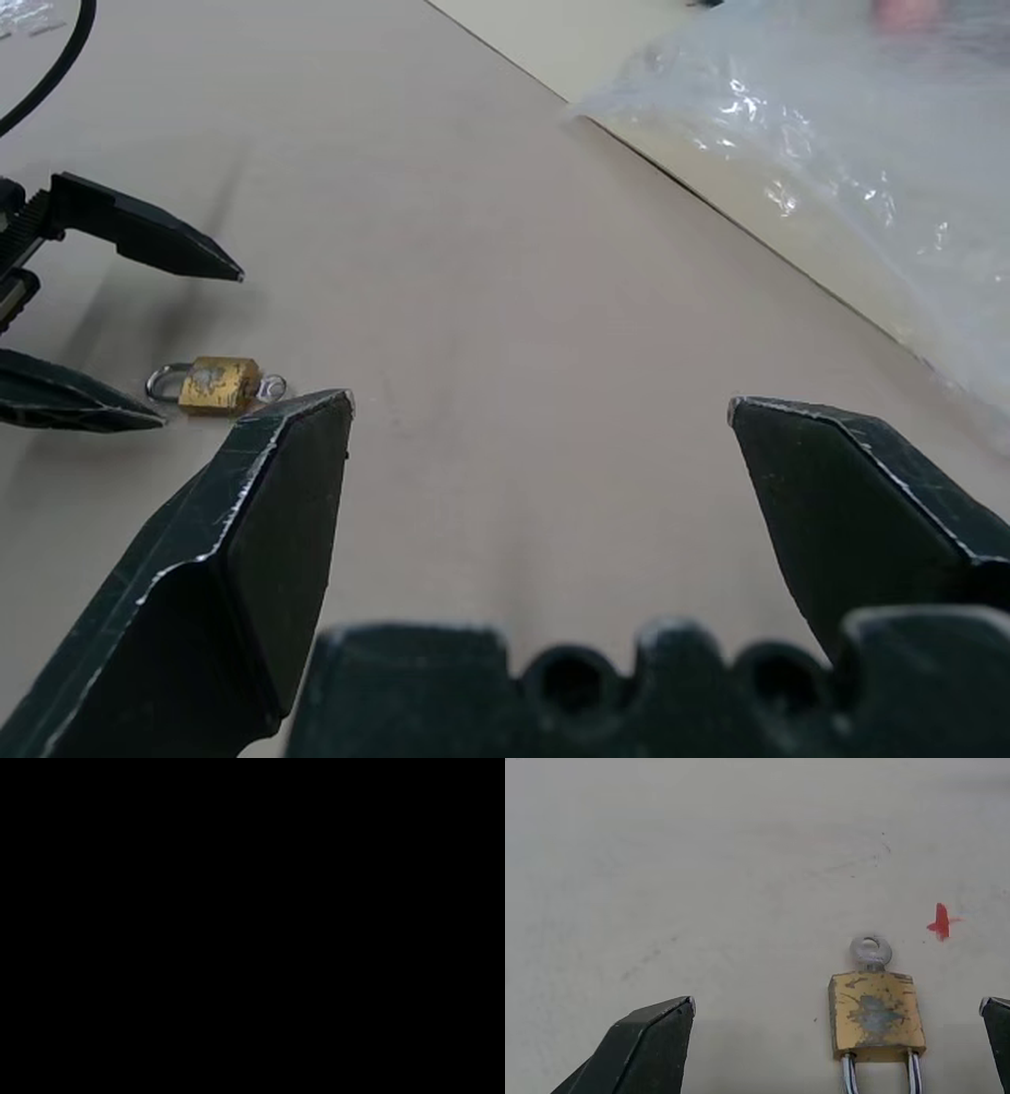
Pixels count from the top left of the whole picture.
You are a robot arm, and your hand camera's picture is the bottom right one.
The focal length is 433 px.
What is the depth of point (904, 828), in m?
0.176
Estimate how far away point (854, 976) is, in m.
0.123
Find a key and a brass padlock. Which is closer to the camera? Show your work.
Key: at (870, 951), depth ≈ 13.6 cm
Brass padlock: at (877, 1018), depth ≈ 11.5 cm
Compare the depths: 11.5 < 13.6
Closer to the camera: brass padlock
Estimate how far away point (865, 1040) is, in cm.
11.2
